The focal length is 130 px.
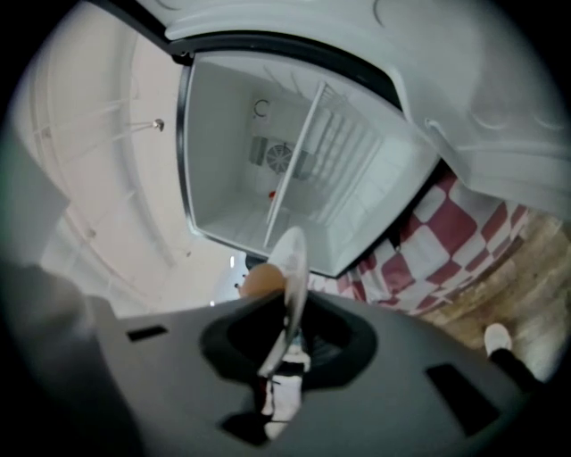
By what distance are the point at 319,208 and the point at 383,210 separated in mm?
238

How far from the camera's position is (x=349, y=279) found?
0.353m

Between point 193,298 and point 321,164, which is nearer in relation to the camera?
point 321,164

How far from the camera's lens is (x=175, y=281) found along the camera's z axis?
2.853 metres

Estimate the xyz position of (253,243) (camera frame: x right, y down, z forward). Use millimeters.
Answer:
(-93, 48, 349)

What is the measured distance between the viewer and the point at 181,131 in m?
0.167

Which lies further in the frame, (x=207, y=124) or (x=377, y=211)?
(x=377, y=211)

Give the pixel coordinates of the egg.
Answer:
[261,279]

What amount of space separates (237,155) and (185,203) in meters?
0.210

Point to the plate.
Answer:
(287, 291)

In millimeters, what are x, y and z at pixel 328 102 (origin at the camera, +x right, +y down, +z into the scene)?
(100, -308, 260)

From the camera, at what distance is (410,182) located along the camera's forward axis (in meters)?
0.188

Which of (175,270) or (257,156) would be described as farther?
(175,270)

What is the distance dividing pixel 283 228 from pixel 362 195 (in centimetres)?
24.8

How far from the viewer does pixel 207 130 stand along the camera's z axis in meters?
0.212

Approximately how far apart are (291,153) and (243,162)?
0.159 metres

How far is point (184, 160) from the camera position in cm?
20.2

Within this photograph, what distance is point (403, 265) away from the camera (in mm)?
209

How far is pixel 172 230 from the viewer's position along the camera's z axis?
9.044 ft
